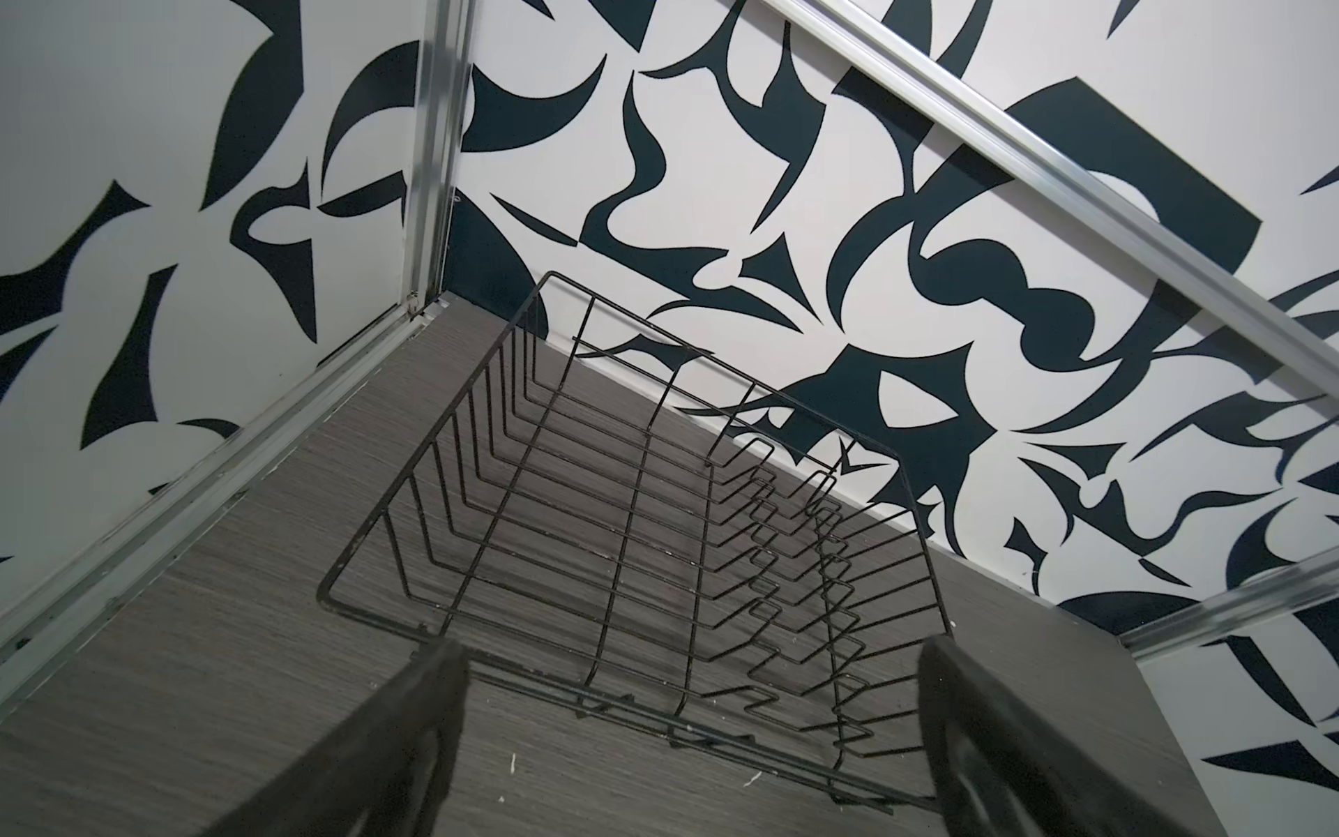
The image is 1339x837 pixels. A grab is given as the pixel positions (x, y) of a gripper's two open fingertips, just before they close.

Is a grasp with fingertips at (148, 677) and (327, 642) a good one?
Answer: No

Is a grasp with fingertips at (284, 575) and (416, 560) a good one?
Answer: Yes

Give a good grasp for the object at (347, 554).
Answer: [[342, 542], [408, 561]]

